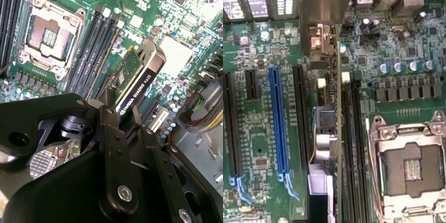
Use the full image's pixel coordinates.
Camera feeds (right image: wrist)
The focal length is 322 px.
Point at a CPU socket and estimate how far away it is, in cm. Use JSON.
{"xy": [409, 165], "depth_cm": 28.6}
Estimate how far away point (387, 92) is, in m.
0.280
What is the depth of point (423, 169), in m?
0.286
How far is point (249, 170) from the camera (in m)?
0.281
